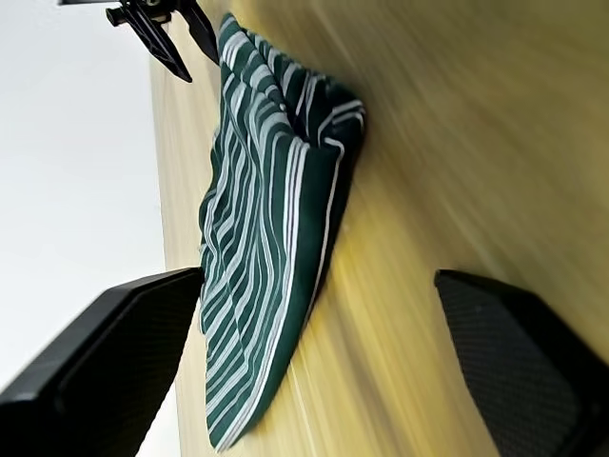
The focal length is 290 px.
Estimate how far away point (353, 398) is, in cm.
13.7
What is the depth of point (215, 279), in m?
0.285
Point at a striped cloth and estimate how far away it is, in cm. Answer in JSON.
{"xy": [288, 138], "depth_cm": 14.5}
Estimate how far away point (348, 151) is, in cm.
13.3
